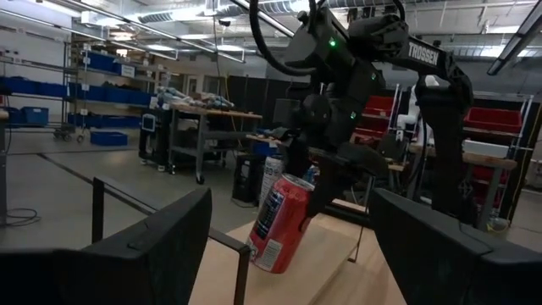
The red canned beverage at column 281, row 222 is located 23 cm from the end effector's fingertips.
